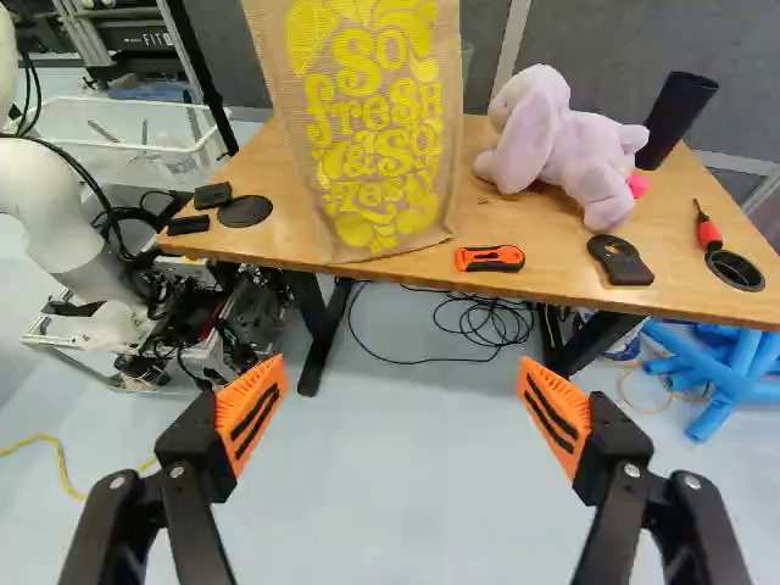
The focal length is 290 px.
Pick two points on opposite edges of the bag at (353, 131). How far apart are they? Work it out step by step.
Real size ≈ 21.0 cm
Edges: (284, 131), (460, 131)
Size in the image = 460 − 284 = 176 px
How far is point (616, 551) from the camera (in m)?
0.080
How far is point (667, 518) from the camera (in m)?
0.099
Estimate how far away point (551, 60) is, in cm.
77.3
